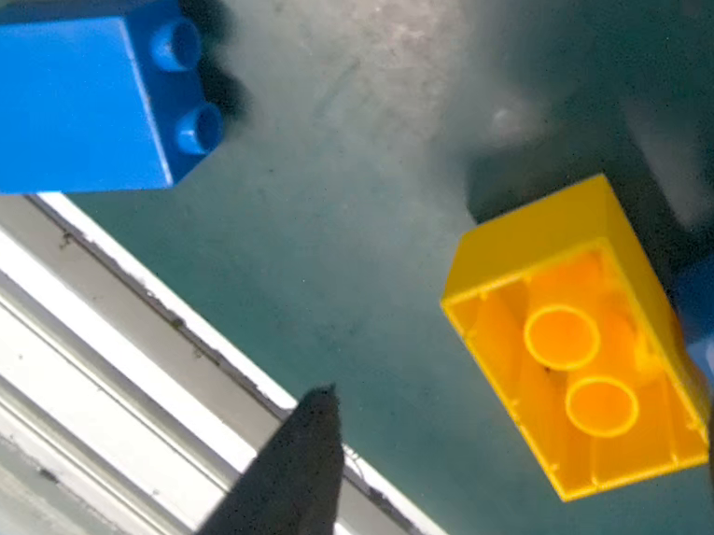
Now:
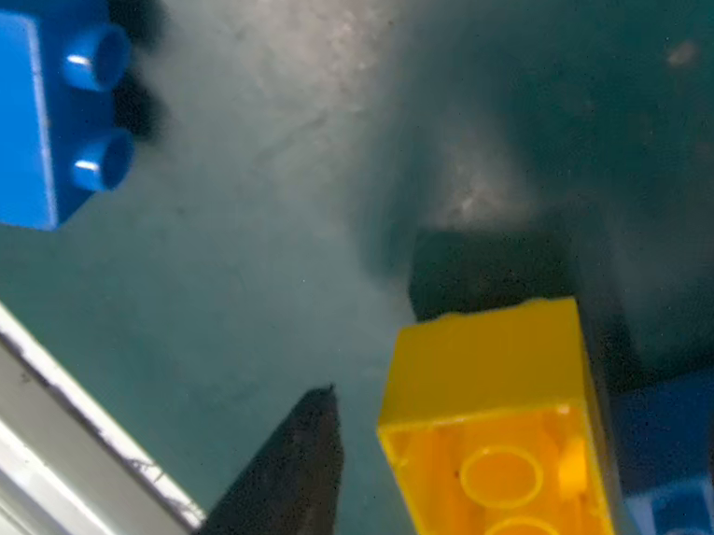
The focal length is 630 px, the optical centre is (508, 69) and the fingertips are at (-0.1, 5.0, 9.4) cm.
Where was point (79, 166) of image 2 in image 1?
[181, 135]
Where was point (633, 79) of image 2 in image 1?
out of view
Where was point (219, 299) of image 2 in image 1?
[317, 243]
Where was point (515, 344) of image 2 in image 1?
[551, 222]
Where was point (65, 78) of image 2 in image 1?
[156, 64]
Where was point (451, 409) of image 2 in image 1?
[496, 280]
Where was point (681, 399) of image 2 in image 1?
out of view
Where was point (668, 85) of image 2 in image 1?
out of view
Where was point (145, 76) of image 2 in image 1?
[219, 61]
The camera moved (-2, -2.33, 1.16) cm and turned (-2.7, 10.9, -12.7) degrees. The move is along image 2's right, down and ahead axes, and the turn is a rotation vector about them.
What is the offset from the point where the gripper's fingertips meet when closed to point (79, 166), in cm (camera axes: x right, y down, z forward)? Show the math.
Same point in image 1: (181, 135)
Lens distortion: small
Without the rotation = (181, 135) rotated by (2.7, -10.9, 12.7) degrees = (7, 15)
Parallax in y = 15 - 166 = -151 px
Pixels from centre = 15 - 69 = -54 px
Depth = (focal length * move down - pixels from centre * move ahead) / parallax = (630 * (-2.33) - (-54) * 1.16) / (-151) = (-1467.9 - (-62.64)) / (-151) = -1405.26 / (-151) = 9.3 cm
Right of the camera = (x - centre x) * depth / focal length = (79 - 508) * 9.3 / 630 = -6.3 cm
Down from the camera = (y - centre y) * depth / focal length = (166 - 69) * 9.3 / 630 = 1.4 cm
Offset = (right, down, depth) - fingertips = (-6.3, 1.4, 9.3) - (-0.1, 5.0, 9.4) = (-6.2, -3.6, -0.1) cm
Between the fingers? no
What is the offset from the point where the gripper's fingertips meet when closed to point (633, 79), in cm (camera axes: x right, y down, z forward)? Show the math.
Same point in image 1: out of view, so can't triangulate
Estimated depth: about 9.9 cm
Right of the camera = (x - centre x) * depth / focal length = (633 - 508) * 9.9 / 630 = 2.0 cm
Down from the camera = (y - centre y) * depth / focal length = (79 - 69) * 9.9 / 630 = 0.2 cm
Offset = (right, down, depth) - fingertips = (2.0, 0.2, 9.9) - (-0.1, 5.0, 9.4) = (2.1, -4.8, 0.5) cm
Between the fingers? no
